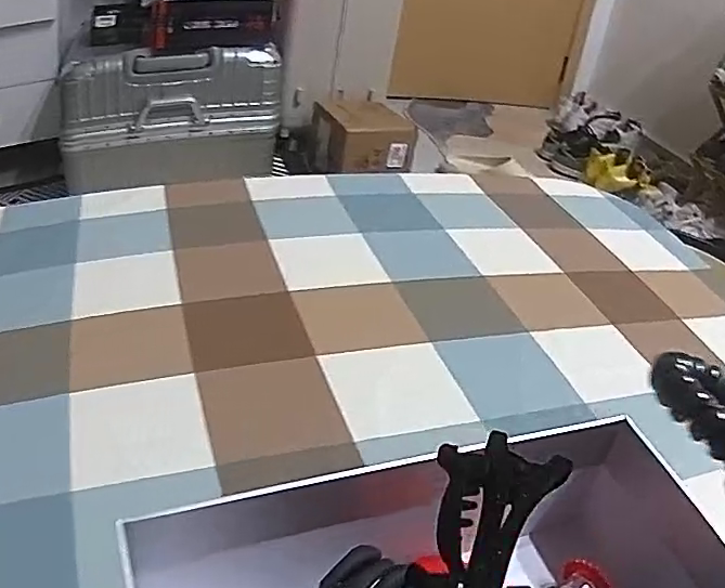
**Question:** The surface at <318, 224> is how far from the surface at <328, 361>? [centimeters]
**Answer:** Somewhere around 15.0 centimeters.

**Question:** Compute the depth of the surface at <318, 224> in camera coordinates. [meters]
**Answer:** 0.463 meters, roughly.

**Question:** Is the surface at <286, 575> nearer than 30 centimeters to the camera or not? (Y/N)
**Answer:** Y.

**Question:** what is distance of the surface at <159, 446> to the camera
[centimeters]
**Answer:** 27.8 centimeters.

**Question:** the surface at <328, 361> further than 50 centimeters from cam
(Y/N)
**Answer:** N.

